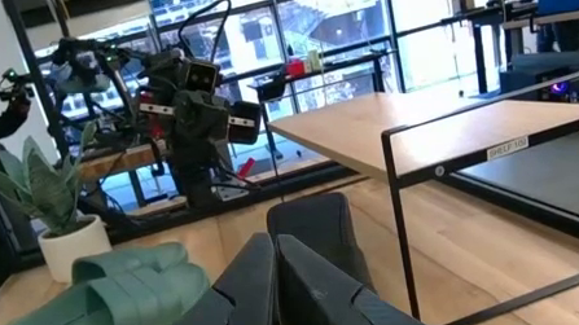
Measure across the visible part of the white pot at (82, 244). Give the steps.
True size ≈ 9.5 cm
Edges: (47, 261), (106, 236)
Apparent size = √((106 - 47)² + (261 - 236)²) = 64 px
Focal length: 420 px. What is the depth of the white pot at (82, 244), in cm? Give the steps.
Depth = focal length · true size / apparent size = 420 · 9.5 / 64 = 62.3 cm
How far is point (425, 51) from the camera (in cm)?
446.0
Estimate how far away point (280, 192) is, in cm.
79.8
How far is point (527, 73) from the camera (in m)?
3.31
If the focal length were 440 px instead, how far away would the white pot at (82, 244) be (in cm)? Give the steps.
Depth = focal length · true size / apparent size = 440 · 9.5 / 64 = 65.3 cm
